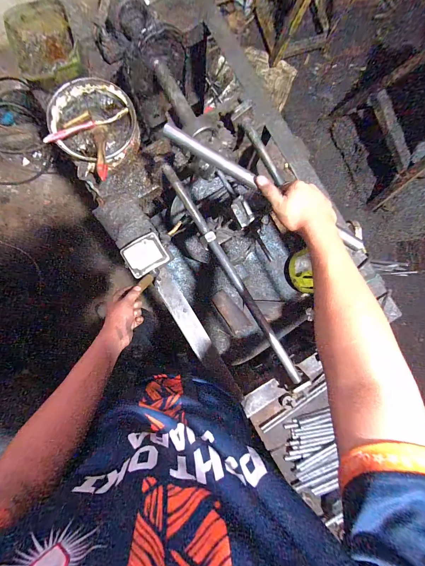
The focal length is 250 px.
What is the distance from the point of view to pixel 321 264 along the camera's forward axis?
332 millimetres

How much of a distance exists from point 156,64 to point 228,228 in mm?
386

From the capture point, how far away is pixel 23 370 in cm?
113.8

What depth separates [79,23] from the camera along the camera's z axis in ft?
3.579

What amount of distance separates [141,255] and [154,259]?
28 mm

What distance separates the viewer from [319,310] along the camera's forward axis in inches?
12.37

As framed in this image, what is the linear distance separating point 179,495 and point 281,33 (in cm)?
173.5

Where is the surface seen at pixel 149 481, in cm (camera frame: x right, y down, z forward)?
(-6.0, 18.6, 23.6)

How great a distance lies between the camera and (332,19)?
1231 millimetres

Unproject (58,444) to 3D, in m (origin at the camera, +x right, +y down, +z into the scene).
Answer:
(-0.195, 0.204, 0.317)

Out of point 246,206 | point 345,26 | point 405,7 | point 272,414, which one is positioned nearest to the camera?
point 246,206

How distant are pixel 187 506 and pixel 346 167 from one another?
1594 mm

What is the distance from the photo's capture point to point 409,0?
3.533ft

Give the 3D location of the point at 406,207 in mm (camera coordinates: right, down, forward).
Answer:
(1101, -428, 1424)

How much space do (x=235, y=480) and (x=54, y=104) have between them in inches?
28.93

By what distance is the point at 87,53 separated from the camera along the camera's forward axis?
598 mm

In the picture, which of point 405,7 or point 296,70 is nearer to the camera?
point 405,7

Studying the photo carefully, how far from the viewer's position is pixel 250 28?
133.3 cm

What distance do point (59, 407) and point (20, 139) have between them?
1.434 meters

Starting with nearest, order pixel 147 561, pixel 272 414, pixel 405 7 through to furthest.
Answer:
pixel 147 561 < pixel 272 414 < pixel 405 7

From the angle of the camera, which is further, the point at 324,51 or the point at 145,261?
the point at 324,51

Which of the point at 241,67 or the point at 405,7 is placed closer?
the point at 241,67

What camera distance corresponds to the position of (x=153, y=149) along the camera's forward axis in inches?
23.98
